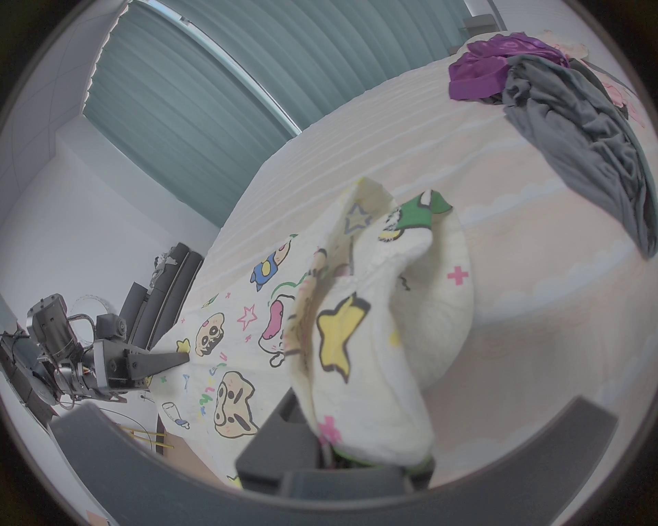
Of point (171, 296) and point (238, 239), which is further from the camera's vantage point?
point (171, 296)

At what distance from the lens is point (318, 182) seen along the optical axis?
324 mm

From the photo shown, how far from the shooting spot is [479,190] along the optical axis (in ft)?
0.40

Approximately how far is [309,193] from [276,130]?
1.41 m

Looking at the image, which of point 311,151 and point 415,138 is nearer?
point 415,138

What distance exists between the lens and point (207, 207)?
1883mm

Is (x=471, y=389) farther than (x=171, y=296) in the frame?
No

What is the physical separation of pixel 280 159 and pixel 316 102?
76.8 cm

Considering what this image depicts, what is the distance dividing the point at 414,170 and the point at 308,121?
1.46 metres

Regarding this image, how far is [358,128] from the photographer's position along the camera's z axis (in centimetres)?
38.6

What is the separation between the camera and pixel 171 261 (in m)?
1.52

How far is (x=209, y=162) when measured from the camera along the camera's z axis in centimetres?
142.9

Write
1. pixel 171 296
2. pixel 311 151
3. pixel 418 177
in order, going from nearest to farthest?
pixel 418 177
pixel 311 151
pixel 171 296

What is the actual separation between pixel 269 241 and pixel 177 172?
2138mm

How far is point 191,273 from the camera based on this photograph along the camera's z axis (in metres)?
1.69

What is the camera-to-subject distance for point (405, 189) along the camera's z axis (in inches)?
6.99

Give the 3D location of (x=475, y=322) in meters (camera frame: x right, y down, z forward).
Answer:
(0.089, 0.036, 0.085)

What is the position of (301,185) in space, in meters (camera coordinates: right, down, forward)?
(-0.060, -0.173, 0.372)

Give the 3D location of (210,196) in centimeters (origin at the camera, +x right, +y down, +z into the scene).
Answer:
(-139.5, -78.6, 176.8)

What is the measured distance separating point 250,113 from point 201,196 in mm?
1156

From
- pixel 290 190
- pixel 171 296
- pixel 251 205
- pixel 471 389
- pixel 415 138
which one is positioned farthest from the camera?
pixel 171 296

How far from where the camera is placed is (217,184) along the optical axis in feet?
5.44

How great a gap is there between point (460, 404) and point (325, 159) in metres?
0.46
